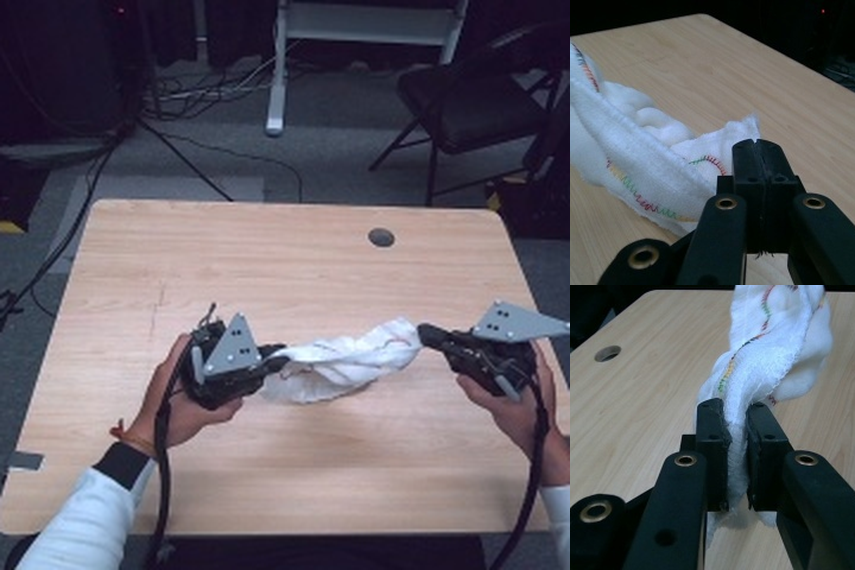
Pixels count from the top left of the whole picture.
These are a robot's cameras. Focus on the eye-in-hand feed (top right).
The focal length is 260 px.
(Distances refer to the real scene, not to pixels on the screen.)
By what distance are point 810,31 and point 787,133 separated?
4.657 ft

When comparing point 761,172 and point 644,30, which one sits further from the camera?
point 644,30

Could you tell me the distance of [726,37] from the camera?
1.904 ft

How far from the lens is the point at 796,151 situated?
335mm

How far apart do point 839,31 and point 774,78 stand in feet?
4.476

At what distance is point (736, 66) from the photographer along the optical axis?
19.27 inches

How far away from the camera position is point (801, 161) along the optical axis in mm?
323

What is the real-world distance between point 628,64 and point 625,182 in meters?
0.370

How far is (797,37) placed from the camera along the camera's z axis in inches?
60.13

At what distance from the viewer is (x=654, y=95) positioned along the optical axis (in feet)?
1.318

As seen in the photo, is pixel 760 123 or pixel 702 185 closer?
pixel 702 185

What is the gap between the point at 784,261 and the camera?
23.2cm

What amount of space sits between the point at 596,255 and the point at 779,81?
383 millimetres

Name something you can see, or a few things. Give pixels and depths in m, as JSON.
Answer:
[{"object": "cloth", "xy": [631, 160], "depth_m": 0.127}]

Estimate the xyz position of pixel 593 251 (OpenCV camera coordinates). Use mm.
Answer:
(-103, 94, 232)

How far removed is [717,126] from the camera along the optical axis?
362 millimetres

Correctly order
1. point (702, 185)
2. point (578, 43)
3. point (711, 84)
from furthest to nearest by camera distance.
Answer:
point (578, 43), point (711, 84), point (702, 185)

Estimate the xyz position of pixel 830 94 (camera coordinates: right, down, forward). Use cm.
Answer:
(21.1, -8.6, 44.5)
